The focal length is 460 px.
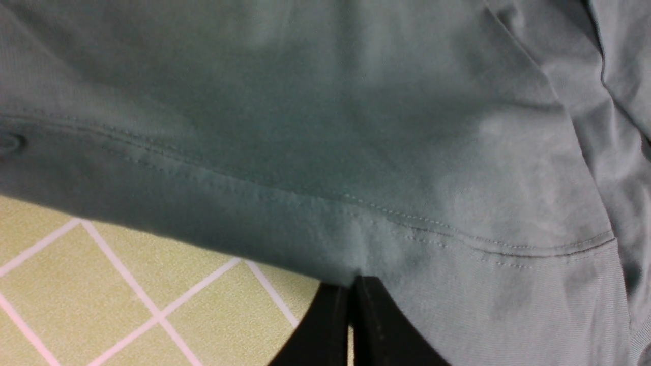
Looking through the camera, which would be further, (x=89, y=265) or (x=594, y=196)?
(x=594, y=196)

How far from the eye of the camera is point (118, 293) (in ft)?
0.616

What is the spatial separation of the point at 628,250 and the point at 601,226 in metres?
0.023

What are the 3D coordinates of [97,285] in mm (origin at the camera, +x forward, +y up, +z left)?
(186, -38, 95)

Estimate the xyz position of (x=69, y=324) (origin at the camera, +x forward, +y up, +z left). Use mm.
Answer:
(184, -53, 105)

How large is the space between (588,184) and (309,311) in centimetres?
18.4

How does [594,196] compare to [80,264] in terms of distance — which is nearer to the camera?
[80,264]

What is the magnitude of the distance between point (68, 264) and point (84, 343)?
32 mm

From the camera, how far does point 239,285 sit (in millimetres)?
199

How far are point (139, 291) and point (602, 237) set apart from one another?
0.702ft

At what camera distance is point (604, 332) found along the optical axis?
22.8cm

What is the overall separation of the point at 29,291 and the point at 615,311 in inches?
10.39

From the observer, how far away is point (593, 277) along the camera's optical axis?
22.3 centimetres

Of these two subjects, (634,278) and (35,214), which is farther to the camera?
(634,278)

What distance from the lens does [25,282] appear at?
0.181m

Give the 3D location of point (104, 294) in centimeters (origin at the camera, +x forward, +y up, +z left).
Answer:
(18.7, -4.2, 9.3)

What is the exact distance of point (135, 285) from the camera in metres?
0.189

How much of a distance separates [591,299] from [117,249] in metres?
0.216

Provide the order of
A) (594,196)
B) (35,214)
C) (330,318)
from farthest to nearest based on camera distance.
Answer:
(594,196)
(35,214)
(330,318)

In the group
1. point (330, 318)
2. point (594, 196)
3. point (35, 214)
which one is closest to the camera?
point (330, 318)

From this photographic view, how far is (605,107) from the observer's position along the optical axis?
226mm

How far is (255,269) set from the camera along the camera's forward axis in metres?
0.201

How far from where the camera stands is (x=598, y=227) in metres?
0.226
